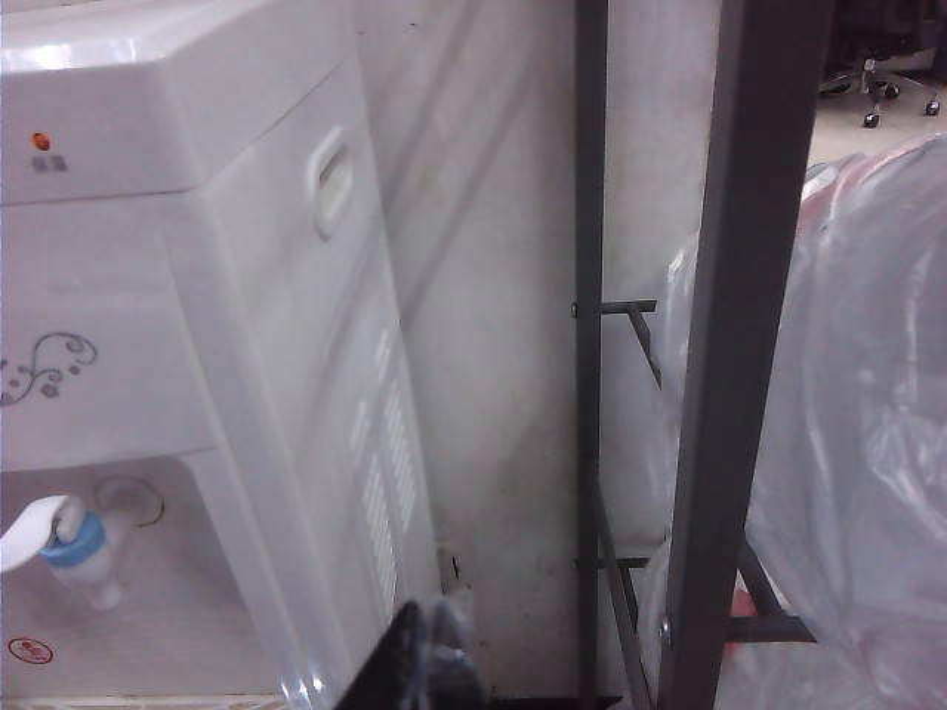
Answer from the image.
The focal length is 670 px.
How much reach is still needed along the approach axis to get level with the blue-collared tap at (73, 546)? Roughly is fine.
132 mm
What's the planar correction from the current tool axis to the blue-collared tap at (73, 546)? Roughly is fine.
left 164 mm, down 134 mm
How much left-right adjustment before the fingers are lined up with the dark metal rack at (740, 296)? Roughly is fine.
right 89 mm
